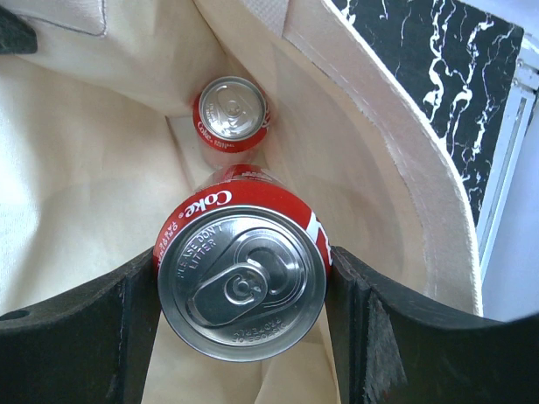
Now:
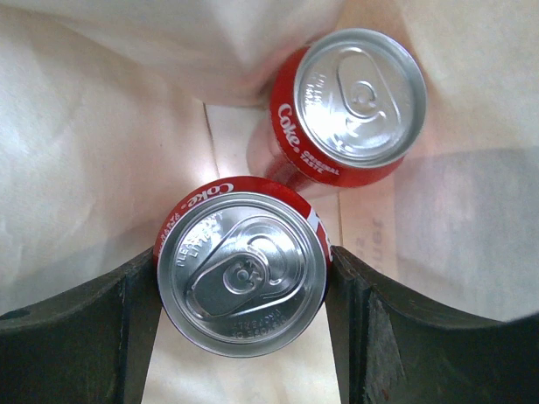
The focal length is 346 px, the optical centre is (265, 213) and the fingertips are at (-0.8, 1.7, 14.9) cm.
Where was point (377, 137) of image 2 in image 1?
[245, 123]
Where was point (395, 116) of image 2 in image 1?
[250, 111]
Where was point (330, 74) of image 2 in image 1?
[214, 102]
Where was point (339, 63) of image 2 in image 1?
[217, 95]
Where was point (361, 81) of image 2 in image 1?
[230, 101]
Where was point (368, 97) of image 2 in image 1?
[235, 107]
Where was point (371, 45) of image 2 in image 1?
[231, 82]
